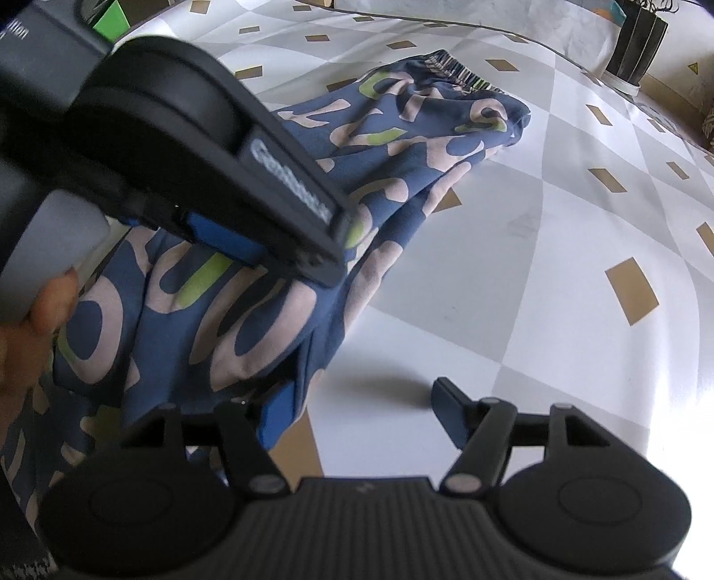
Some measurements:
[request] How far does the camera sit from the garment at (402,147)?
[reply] About 0.211 m.
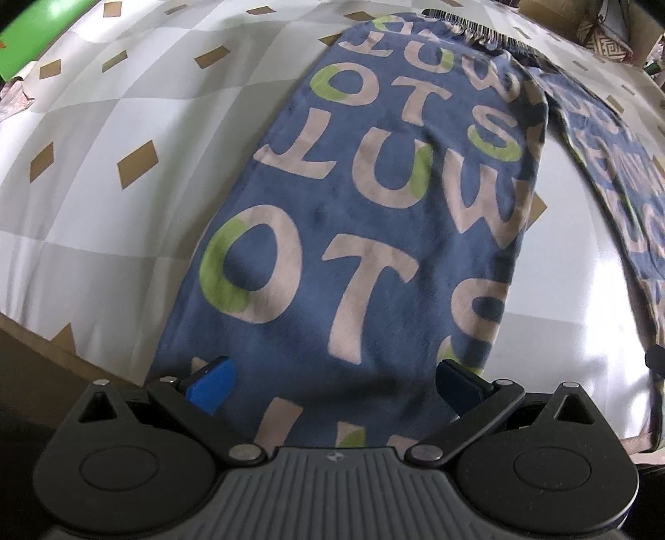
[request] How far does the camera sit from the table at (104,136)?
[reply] About 0.235 m.
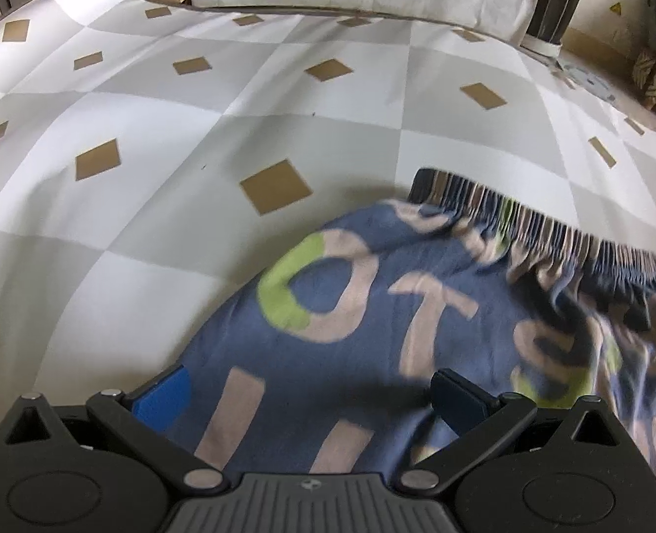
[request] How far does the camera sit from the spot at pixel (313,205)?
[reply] About 0.249 m.
